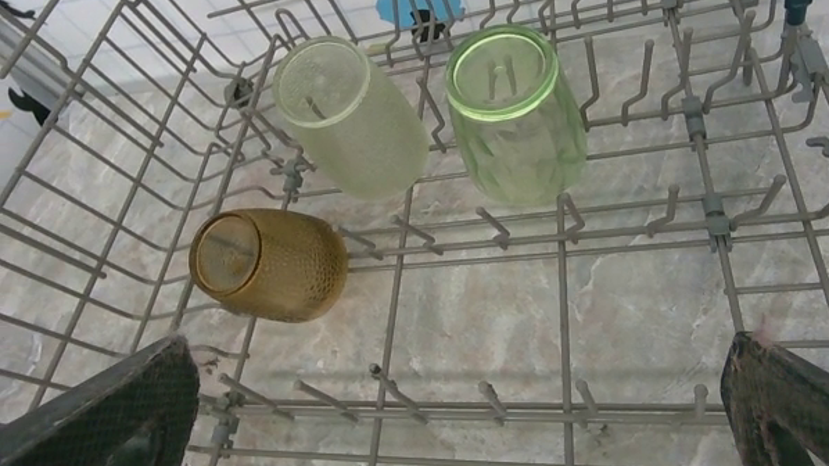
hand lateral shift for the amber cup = left: 10.5 centimeters
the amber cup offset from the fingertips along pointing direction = 18.0 centimeters
